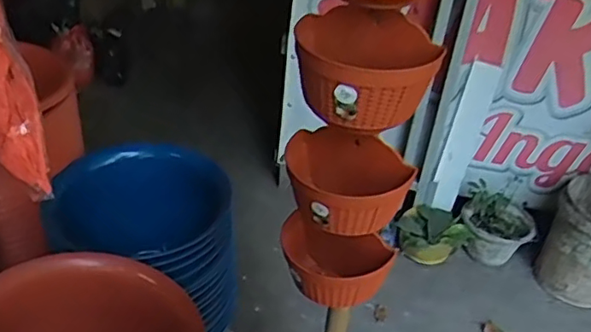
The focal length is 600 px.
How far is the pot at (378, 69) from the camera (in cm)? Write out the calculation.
Edge pixels: (296, 55), (444, 55)
Physical span ≈ 20.7 cm
Apparent span = 444 - 296 = 148 px
Depth = focal length × physical span / apparent span = 600 × 20.7 / 148 = 83.9 cm
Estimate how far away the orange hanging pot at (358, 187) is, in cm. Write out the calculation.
Edge pixels: (287, 174), (416, 174)
Physical span ≈ 20.4 cm
Apparent span = 416 - 287 = 129 px
Depth = focal length × physical span / apparent span = 600 × 20.4 / 129 = 94.9 cm
